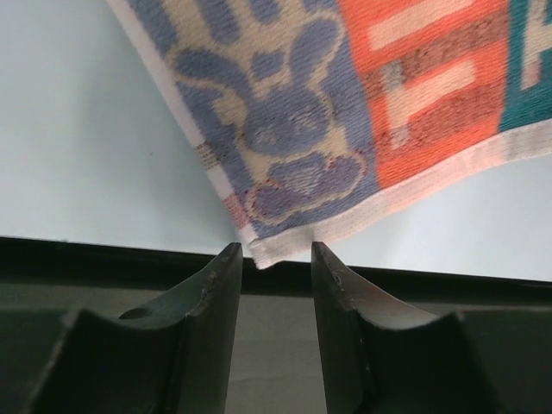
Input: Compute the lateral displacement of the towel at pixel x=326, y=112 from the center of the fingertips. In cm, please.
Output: Right 2.2 centimetres
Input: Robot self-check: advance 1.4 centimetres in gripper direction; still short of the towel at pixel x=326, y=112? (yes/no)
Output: Yes
